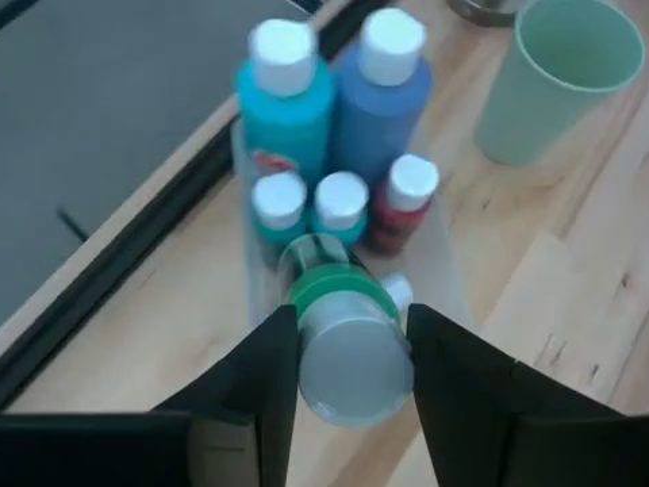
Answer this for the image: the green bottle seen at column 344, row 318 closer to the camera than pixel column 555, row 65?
yes
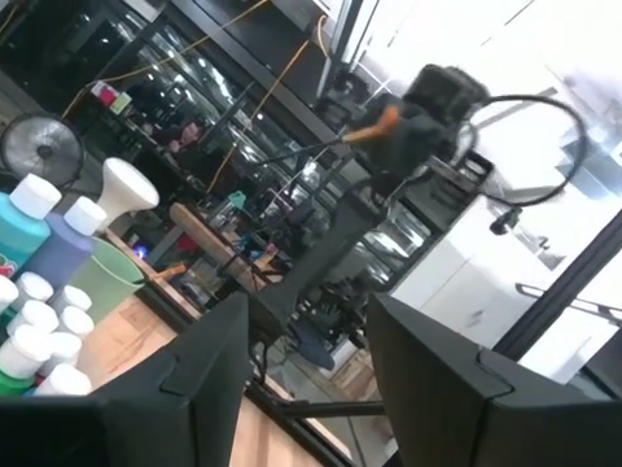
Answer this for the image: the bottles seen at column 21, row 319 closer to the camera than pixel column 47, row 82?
yes
